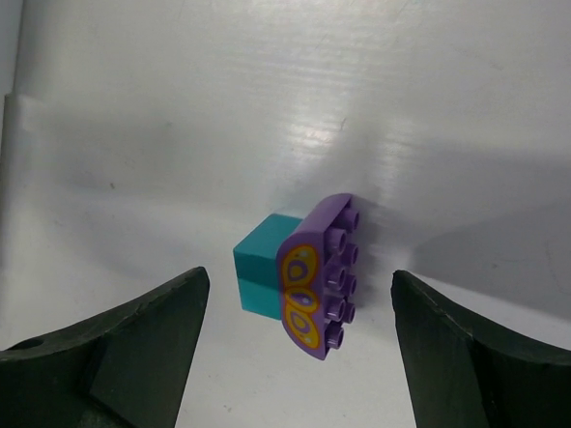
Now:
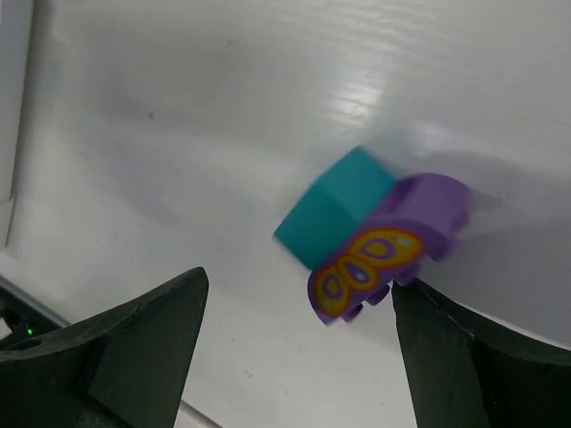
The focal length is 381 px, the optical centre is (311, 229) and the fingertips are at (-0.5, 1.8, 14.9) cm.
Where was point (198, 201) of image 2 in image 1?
[160, 255]
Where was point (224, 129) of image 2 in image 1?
[175, 193]
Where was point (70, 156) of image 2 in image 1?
[44, 227]
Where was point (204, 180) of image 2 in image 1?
[163, 236]
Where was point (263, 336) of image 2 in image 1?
[234, 369]
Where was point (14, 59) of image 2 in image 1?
out of view
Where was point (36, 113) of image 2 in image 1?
[10, 194]
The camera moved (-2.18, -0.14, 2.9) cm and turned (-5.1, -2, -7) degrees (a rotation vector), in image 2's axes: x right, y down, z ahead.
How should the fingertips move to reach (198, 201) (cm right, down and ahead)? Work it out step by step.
In image 1: (160, 255)
Lens distortion: small
Corrected for the turn = (160, 255) rotated by (5.1, 2, 7) degrees = (175, 203)
Shift in x = 175 - 198 = -23 px
Pixels from centre = 175 - 311 = -136 px
Depth = (focal length * move right - pixels from centre * move ahead) / shift = (381 * (-2.18) - (-136) * 2.9) / (-23) = (-830.58 - (-394.4)) / (-23) = -436.18 / (-23) = 19.0 cm
Right of the camera = (x - centre x) * depth / focal length = (198 - 311) * 19.0 / 381 = -5.6 cm
Down from the camera = (y - centre y) * depth / focal length = (201 - 229) * 19.0 / 381 = -1.4 cm
Offset = (right, down, depth) - fingertips = (-5.6, -1.4, 19.0) - (-0.5, 1.8, 14.9) = (-5.1, -3.2, 4.1) cm
Is that point where the fingertips would close? no
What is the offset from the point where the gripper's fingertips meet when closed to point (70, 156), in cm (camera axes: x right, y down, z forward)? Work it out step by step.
In image 1: (44, 227)
Lens distortion: small
Corrected for the turn = (44, 227) rotated by (5.1, 2, 7) degrees = (66, 162)
Shift in y = 162 - 156 = 6 px, too small to triangulate
Estimated depth ≈ 23.0 cm
Right of the camera ≈ -14.8 cm
Down from the camera ≈ -4.5 cm
Offset = (right, down, depth) - fingertips = (-14.8, -4.5, 23.0) - (-0.5, 1.8, 14.9) = (-14.3, -6.3, 8.1) cm
Is that point where the fingertips would close? no
